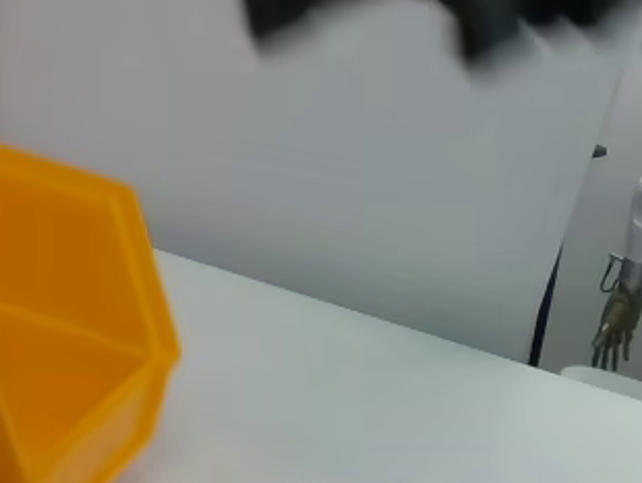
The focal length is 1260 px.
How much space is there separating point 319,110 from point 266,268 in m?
0.115

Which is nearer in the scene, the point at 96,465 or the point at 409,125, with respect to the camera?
the point at 96,465

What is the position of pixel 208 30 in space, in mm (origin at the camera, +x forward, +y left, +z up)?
(835, 73, 138)

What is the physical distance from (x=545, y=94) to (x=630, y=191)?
1.893 m

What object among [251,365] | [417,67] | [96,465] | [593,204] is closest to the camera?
[96,465]

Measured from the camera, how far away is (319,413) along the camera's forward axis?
2.090ft

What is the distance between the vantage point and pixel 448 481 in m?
0.597

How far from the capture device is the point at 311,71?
2.719ft

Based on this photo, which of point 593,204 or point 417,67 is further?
point 593,204

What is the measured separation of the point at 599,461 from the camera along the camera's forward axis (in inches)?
26.35

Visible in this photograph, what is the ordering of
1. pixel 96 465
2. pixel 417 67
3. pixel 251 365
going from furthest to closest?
pixel 417 67 > pixel 251 365 > pixel 96 465

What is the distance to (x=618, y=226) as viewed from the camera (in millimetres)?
2661

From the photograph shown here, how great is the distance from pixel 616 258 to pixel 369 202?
180.7 cm

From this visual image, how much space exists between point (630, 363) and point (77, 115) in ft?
5.902

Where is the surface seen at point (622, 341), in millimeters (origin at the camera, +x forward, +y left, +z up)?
(2464, -593, -196)

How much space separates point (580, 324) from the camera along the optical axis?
8.926ft

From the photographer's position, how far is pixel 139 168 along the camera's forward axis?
866 mm

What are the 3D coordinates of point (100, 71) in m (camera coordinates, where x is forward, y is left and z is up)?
(0.854, 0.147, 0.113)

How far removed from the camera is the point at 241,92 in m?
0.841

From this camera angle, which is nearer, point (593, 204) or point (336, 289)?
point (336, 289)

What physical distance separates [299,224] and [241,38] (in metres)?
0.129

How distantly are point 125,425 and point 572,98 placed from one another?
1.452ft

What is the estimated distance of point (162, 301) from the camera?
50.4 cm
